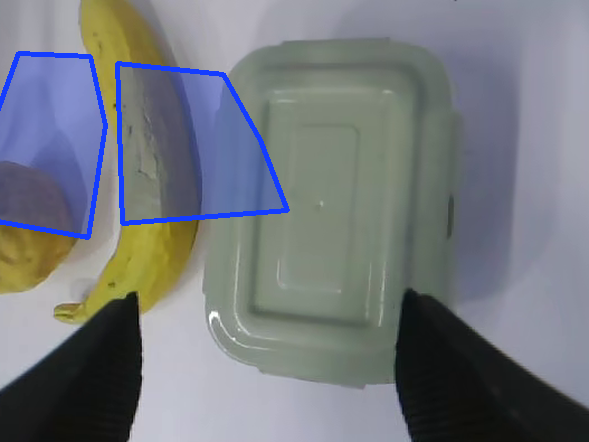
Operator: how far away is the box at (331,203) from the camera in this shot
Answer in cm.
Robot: 23.1 cm.
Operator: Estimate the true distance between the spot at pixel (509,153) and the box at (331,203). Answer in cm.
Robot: 9.8 cm.
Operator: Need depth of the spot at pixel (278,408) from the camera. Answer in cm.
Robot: 29.6 cm.
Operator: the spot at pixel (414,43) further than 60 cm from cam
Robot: No.
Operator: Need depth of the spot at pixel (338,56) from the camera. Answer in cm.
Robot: 23.5 cm.
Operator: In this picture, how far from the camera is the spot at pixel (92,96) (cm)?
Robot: 32.7 cm.
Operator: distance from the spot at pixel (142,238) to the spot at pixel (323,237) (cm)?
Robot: 10.2 cm.
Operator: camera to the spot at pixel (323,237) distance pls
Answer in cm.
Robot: 23.1 cm.
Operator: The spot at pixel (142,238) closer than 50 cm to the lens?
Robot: Yes.
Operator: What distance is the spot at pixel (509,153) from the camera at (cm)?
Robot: 26.8 cm.
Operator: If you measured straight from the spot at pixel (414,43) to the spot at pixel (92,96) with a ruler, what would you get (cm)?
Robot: 18.9 cm.
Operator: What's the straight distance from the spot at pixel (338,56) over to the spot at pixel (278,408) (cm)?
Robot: 18.4 cm.
